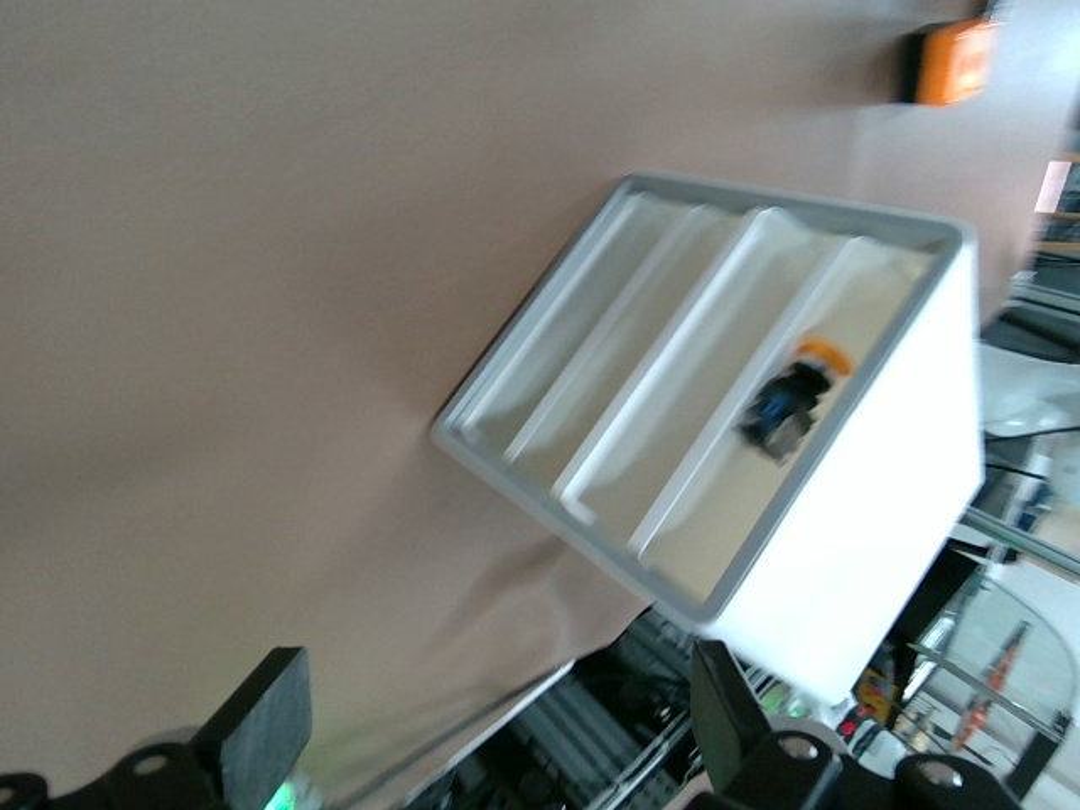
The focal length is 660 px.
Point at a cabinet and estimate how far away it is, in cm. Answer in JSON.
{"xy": [880, 540], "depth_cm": 46.0}
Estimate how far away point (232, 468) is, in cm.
44.9
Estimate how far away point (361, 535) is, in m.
0.542
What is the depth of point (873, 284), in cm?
41.5
